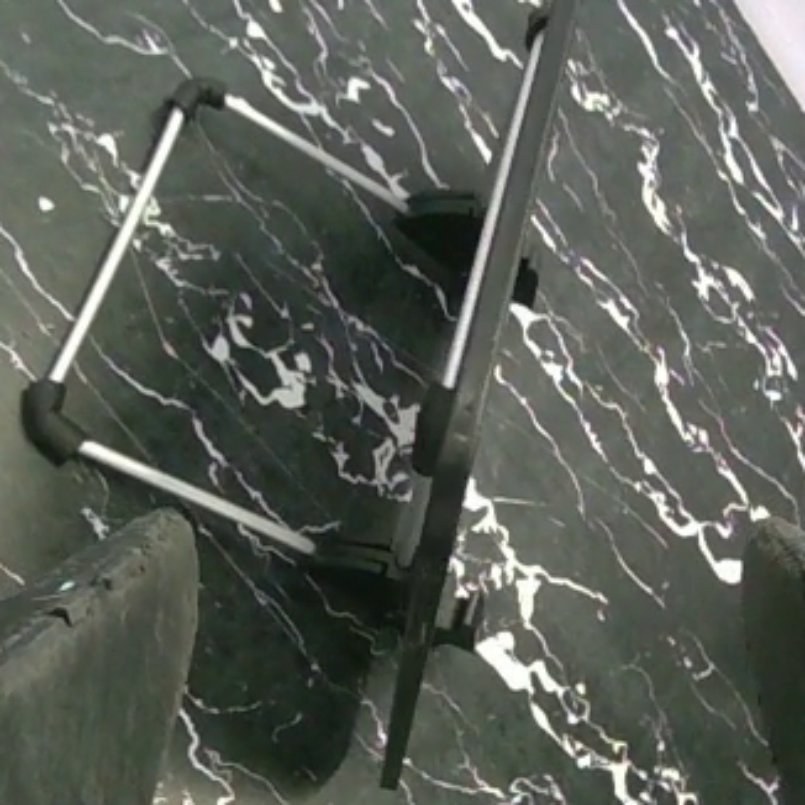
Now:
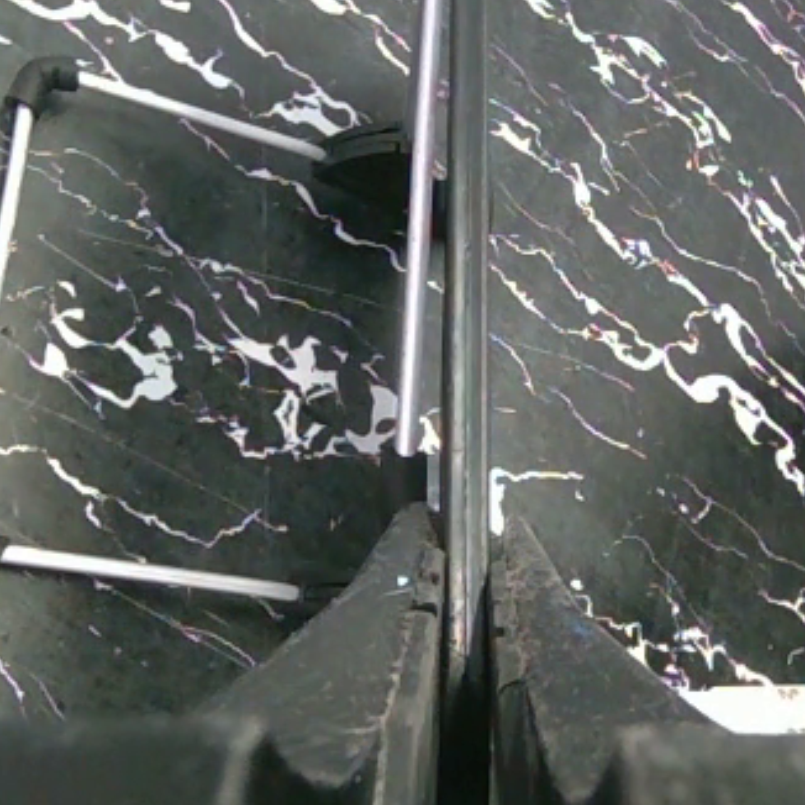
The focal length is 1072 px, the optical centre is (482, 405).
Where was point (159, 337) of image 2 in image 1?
[302, 361]
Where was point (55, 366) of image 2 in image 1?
[219, 353]
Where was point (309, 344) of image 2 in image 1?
[414, 410]
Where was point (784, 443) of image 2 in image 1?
hidden
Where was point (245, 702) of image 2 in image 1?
on the gripper
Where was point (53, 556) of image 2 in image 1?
[176, 491]
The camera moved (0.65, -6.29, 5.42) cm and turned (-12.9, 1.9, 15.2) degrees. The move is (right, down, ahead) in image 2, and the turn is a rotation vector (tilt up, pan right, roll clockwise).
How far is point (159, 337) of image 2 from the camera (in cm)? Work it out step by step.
Same point in image 1: (302, 361)
Lens distortion: small
Corrected for the turn = (302, 361) rotated by (12.9, -1.9, -15.2) degrees = (221, 171)
Parallax in y = 171 - 337 = -166 px
Pixels from centre = 171 - 405 = -234 px
Depth = (focal length * move down - pixels from centre * move ahead) / parallax = (1072 * (-6.29) - (-234) * 5.42) / (-166) = (-6742.88 - (-1268.28)) / (-166) = -5474.6 / (-166) = 33.0 cm
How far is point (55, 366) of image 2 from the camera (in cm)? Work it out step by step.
Same point in image 1: (219, 353)
Lens distortion: small
Corrected for the turn = (219, 353) rotated by (12.9, -1.9, -15.2) degrees = (136, 185)
Parallax in y = 185 - 366 = -181 px
Pixels from centre = 185 - 405 = -220 px
Depth = (focal length * move down - pixels from centre * move ahead) / parallax = (1072 * (-6.29) - (-220) * 5.42) / (-181) = (-6742.88 - (-1192.4)) / (-181) = -5550.48 / (-181) = 30.7 cm
